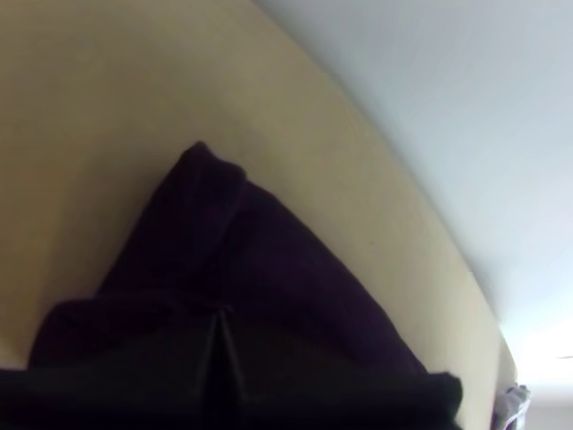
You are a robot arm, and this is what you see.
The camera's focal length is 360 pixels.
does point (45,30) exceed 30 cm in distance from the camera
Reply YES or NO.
NO.

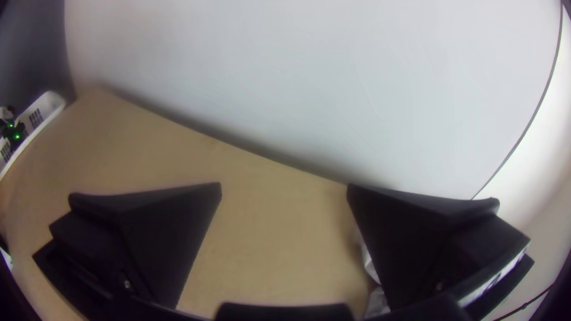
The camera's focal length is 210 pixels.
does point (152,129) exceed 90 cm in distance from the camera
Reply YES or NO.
NO.

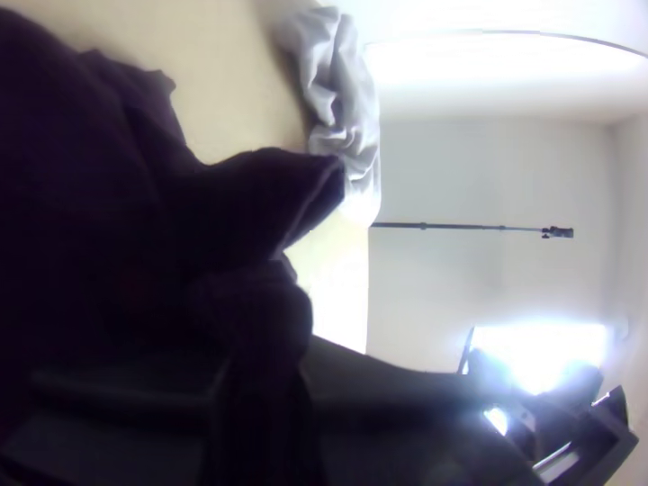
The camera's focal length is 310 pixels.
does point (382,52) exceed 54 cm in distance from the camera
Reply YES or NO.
YES.

